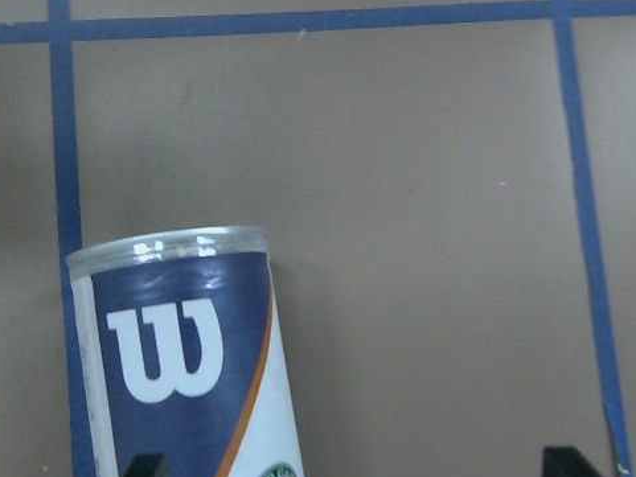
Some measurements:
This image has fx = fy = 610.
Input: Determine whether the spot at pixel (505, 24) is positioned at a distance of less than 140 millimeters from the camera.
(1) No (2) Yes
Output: 1
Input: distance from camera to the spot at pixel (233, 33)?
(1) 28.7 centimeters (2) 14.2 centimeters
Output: 1
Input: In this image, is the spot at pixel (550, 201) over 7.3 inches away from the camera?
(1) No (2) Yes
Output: 2
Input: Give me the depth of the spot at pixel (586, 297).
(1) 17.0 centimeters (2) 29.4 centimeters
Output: 2
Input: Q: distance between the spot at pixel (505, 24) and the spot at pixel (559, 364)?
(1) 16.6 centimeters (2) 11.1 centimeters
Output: 1
